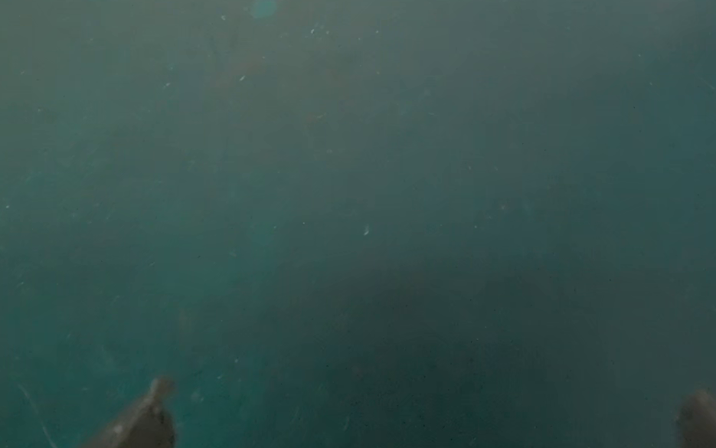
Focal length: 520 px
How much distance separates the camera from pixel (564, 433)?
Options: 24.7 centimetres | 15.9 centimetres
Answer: 15.9 centimetres
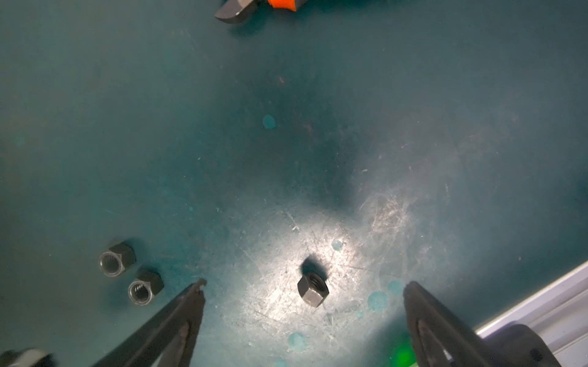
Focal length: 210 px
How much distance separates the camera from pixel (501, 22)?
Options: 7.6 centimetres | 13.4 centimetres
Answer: 13.4 centimetres
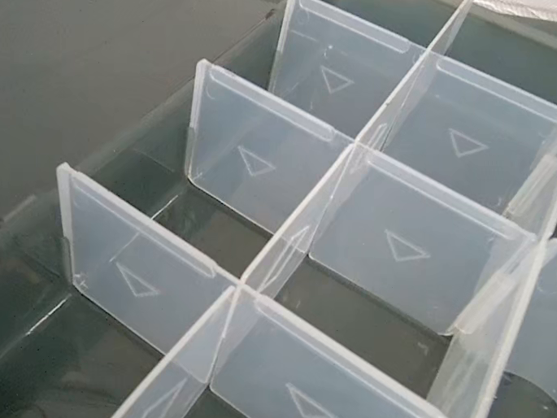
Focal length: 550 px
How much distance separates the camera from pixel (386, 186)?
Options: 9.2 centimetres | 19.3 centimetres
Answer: 19.3 centimetres
